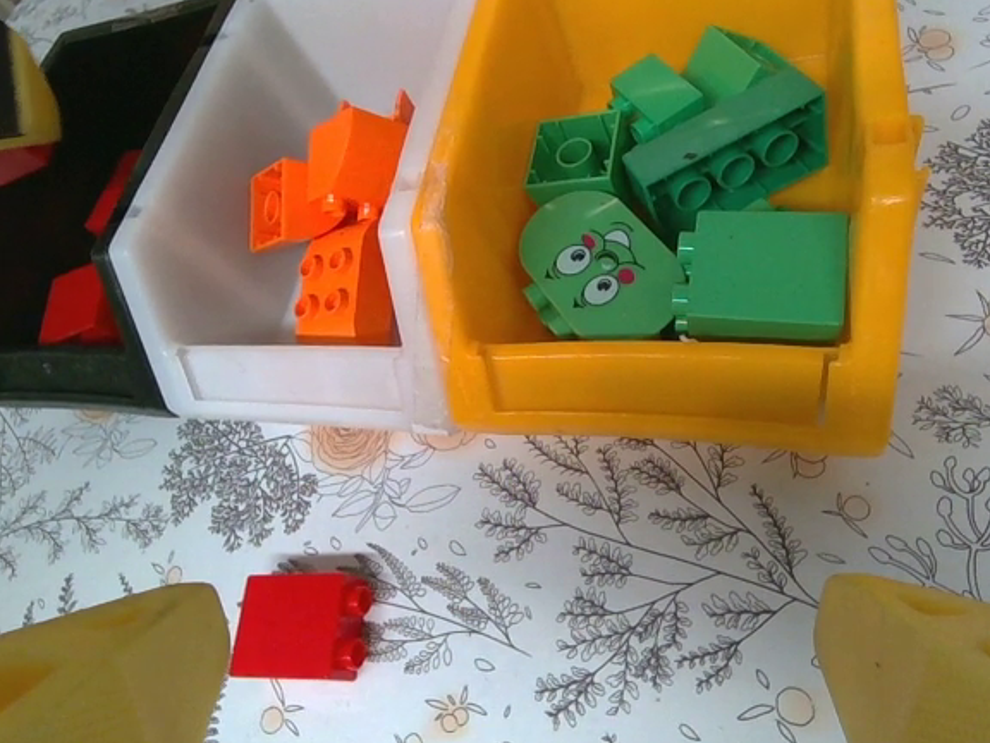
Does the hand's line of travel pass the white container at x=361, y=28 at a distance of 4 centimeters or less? no
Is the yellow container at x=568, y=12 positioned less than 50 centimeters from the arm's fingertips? yes
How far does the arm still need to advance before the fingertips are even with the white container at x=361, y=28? The white container at x=361, y=28: 24.5 centimeters.
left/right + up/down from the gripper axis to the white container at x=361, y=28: The sideways and vertical offset from the gripper's axis to the white container at x=361, y=28 is 6.4 centimeters to the left and 7.8 centimeters up.
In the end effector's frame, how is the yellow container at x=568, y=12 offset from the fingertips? It's 2.1 centimeters to the right, 8.2 centimeters up and 21.2 centimeters forward in the gripper's frame.
